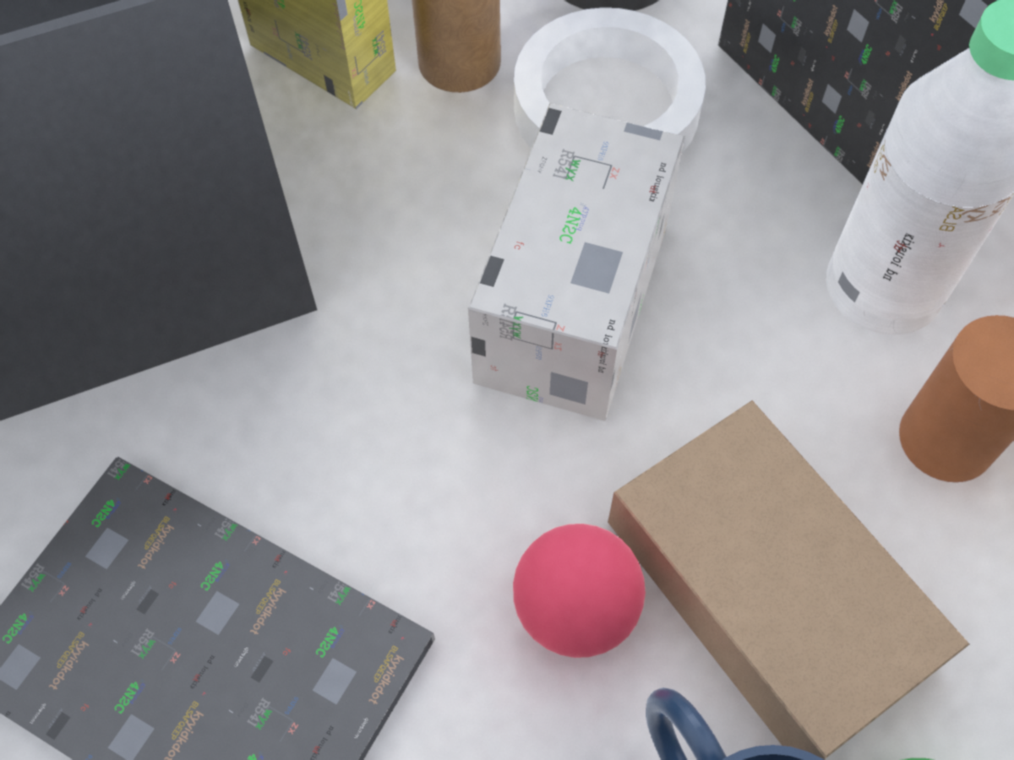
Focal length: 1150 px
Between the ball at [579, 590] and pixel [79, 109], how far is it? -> 26.6 cm
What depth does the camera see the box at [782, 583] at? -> 48.5 cm
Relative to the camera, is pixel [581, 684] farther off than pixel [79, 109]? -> yes
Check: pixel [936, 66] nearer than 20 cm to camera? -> no
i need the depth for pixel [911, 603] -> 48.1 cm
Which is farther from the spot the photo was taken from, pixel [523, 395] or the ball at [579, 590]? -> pixel [523, 395]
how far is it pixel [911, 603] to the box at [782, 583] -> 5.4 cm
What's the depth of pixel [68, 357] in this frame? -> 54.5 cm
